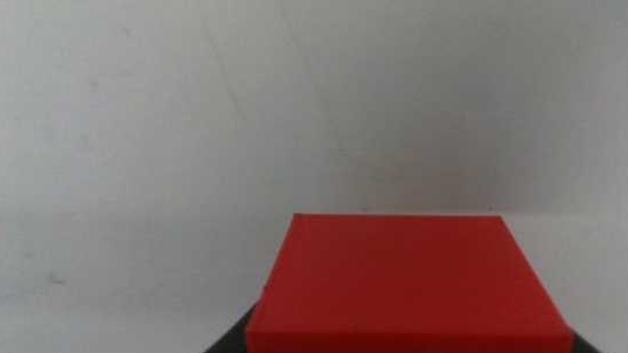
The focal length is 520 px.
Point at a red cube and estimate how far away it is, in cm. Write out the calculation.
Position in the image: (409, 313)
Edge pixels: (252, 315), (560, 315)
Size in pixels = 560 - 252 = 308 px
Actual size: about 5.5 cm
Depth = focal length * actual size / size in pixels = 520 * 5.5 / 308 = 9.3 cm
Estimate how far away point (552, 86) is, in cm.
15.7
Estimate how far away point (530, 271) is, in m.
0.11
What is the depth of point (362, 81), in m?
0.16
